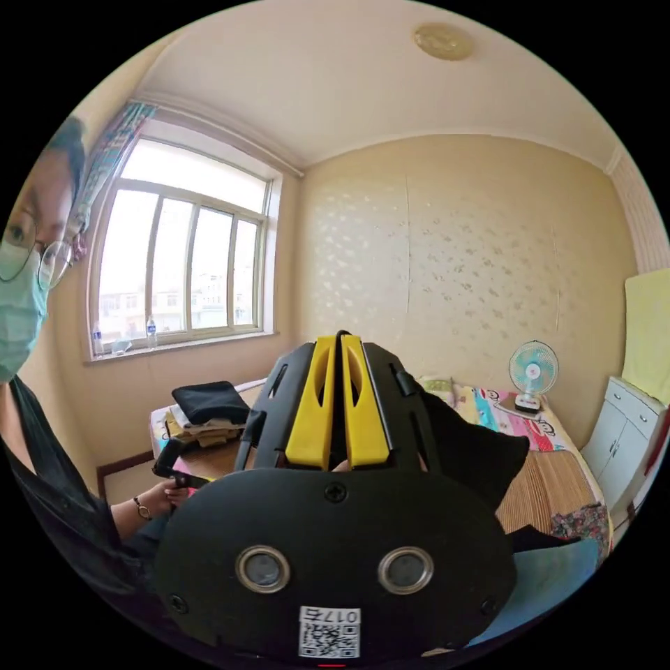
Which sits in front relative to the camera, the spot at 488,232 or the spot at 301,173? The spot at 488,232 is closer to the camera.
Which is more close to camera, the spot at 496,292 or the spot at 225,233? The spot at 496,292 is closer.
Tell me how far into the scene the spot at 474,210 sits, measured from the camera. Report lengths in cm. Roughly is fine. Approximately 154 centimeters.
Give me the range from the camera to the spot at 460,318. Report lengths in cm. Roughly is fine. Roughly 183 centimeters.
